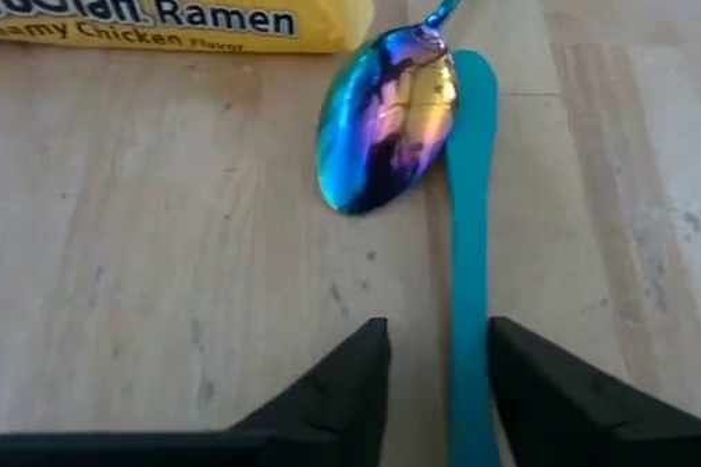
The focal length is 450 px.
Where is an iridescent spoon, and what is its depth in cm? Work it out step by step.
Location: (390, 104)
Edges: (325, 100), (455, 110)
Apparent span = sqrt((455 - 325)**2 + (110 - 100)**2) = 130 px
Physical span ~ 3.5 cm
Distance from the camera = focal length * physical span / apparent span = 450 * 3.5 / 130 = 12.1 cm
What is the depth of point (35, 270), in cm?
9.8
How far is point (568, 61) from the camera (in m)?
0.14
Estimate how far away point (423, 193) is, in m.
0.12
